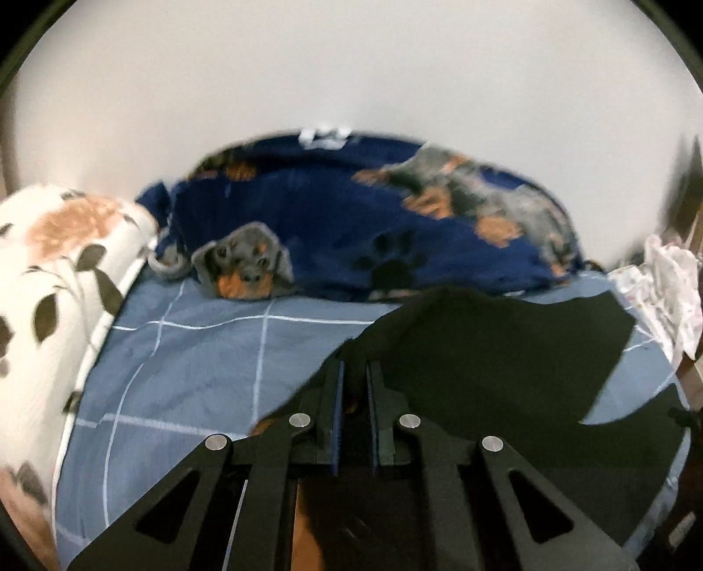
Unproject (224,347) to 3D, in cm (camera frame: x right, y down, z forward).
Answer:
(-12.4, 4.9, 23.8)

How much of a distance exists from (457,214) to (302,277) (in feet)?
0.675

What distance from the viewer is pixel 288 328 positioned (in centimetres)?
26.7

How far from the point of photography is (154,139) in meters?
0.292

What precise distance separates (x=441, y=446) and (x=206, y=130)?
0.462 m

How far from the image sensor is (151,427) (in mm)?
157

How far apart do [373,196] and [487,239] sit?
158mm

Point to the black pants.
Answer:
(505, 364)

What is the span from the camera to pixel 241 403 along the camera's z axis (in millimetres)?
203

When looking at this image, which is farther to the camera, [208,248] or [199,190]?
[199,190]

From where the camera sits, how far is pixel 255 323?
0.866ft

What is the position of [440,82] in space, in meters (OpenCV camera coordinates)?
(0.146, -0.352, 0.321)

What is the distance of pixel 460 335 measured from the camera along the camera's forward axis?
177 millimetres

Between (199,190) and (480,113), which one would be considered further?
(480,113)

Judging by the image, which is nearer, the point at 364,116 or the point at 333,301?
the point at 333,301

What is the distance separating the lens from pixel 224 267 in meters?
0.277

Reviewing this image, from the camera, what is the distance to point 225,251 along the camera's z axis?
27.2cm

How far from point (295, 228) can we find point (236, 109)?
238 millimetres
